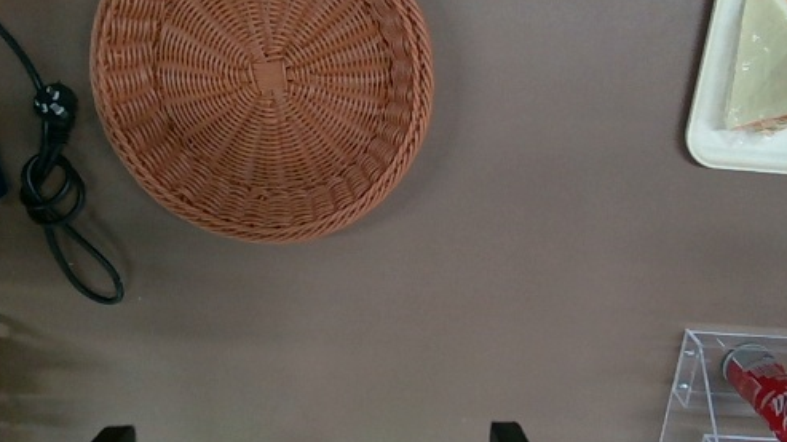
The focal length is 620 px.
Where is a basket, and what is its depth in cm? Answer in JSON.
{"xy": [264, 58], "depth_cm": 56.2}
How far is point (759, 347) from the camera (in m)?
0.642
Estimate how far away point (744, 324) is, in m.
0.639
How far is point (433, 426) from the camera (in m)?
0.678
